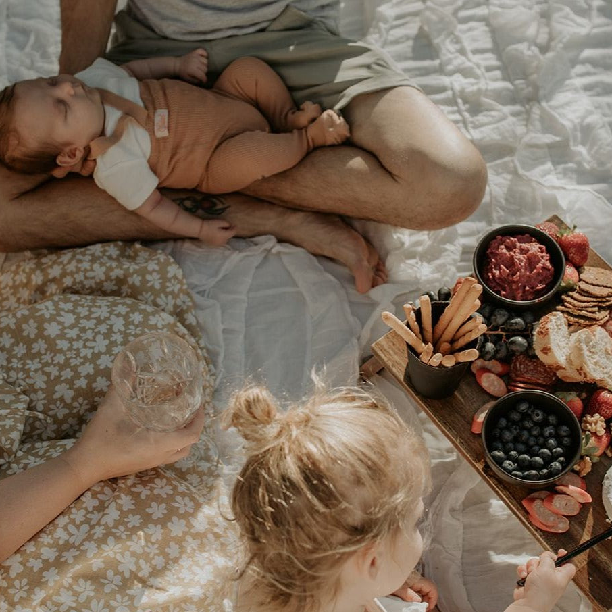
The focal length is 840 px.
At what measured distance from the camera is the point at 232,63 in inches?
70.5

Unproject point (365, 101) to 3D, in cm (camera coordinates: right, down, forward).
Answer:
(12, -43, 174)

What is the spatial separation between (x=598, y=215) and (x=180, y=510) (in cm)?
109

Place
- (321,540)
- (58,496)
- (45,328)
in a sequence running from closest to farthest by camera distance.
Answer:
(321,540) → (58,496) → (45,328)

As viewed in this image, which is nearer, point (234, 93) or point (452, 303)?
point (452, 303)

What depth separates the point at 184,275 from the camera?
1760mm

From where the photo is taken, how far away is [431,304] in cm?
137

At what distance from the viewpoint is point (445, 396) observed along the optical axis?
142 centimetres

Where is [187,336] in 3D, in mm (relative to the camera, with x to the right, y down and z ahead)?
(-228, 58, 1607)

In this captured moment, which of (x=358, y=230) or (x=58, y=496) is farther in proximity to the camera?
(x=358, y=230)

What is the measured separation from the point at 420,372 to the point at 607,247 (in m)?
0.68

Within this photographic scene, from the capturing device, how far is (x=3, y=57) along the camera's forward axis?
2123 millimetres

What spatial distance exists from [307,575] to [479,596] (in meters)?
0.57

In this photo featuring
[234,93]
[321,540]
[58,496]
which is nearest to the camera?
[321,540]

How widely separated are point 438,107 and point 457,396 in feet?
2.44

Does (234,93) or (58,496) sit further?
(234,93)

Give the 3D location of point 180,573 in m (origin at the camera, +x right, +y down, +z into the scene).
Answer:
(-0.20, 0.43, 1.36)

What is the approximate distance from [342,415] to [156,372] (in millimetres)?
335

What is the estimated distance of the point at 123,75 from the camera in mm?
1752

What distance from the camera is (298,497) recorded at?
1.07 meters

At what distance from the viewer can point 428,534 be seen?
1.60 m

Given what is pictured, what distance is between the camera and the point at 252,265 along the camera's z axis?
180 cm

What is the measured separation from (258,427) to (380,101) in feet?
2.81
